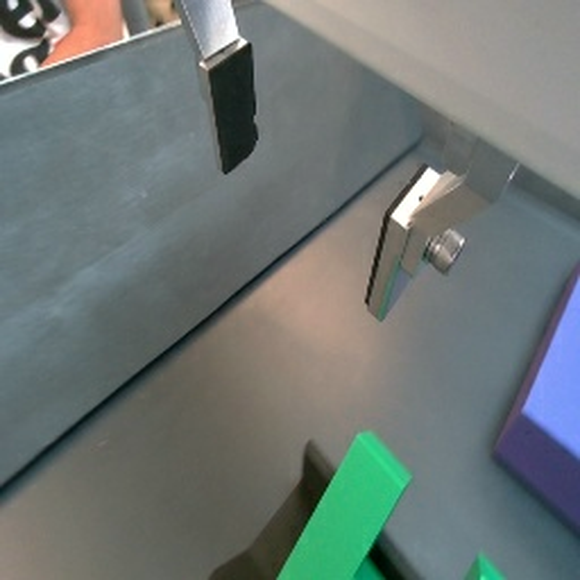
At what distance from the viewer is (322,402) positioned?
0.30 metres

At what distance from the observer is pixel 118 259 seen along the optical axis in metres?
0.31

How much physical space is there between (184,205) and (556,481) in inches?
13.52

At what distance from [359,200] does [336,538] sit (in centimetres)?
33.7

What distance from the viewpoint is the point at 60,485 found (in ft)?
0.86

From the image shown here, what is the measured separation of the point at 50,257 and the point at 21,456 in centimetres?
11.6

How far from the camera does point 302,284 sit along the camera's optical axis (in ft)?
1.24

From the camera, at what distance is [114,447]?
0.28 m

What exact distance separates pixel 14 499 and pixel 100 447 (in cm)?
6.0

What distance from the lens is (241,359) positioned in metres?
0.33

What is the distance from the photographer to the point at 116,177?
31.5 centimetres

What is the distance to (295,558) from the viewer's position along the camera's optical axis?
0.19 metres

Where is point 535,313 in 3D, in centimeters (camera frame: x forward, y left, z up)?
(36.2, -26.1, -1.9)

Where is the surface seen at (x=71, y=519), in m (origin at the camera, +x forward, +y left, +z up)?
(0.250, 0.151, -0.123)

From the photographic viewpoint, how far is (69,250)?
29.1 cm

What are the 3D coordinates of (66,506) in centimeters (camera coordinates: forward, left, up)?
(25.5, 15.8, -11.8)

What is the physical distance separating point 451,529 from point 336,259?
222 mm

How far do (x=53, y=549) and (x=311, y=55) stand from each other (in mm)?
453

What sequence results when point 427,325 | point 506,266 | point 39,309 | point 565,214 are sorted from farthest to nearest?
point 565,214 > point 506,266 > point 427,325 > point 39,309

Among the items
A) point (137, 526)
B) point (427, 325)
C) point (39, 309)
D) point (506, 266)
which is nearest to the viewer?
point (137, 526)

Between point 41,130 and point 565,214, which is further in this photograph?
point 565,214

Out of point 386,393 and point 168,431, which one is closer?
point 168,431

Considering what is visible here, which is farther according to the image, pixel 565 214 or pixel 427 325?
pixel 565 214
